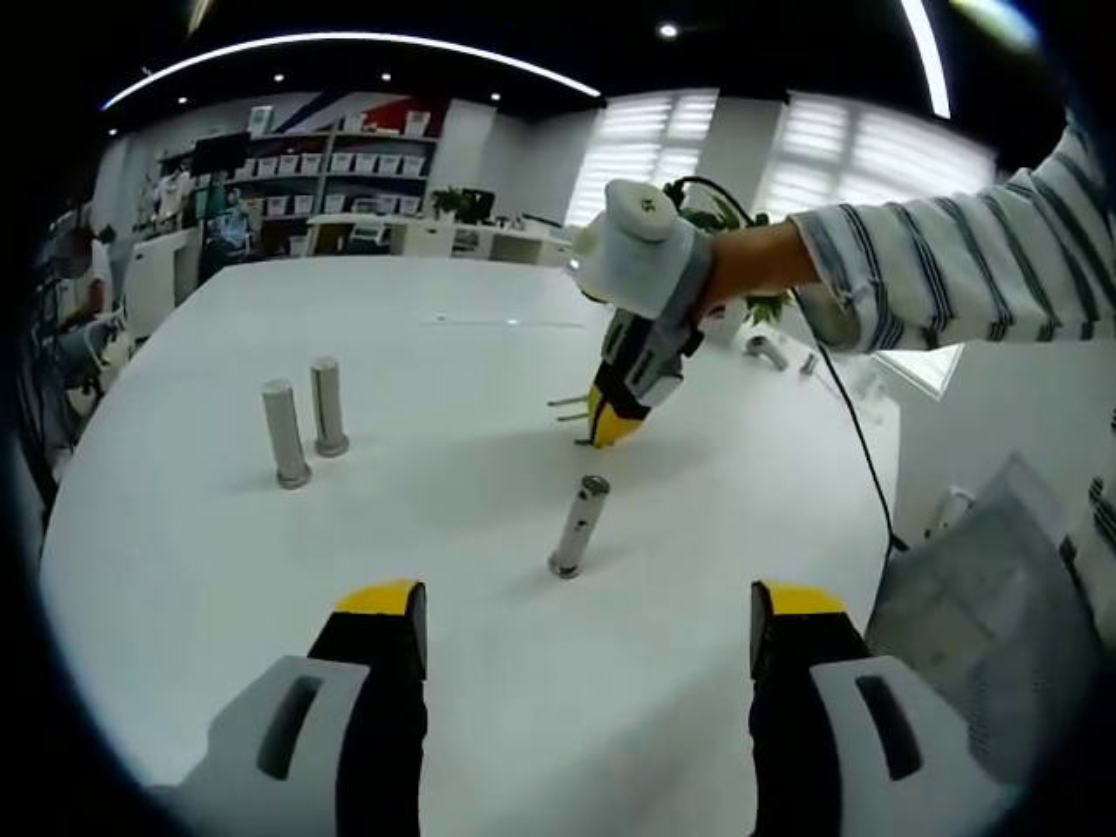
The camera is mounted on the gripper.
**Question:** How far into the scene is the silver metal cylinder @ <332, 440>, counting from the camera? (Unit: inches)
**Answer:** 8

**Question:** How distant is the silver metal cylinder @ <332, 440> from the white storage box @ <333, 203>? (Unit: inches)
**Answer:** 201

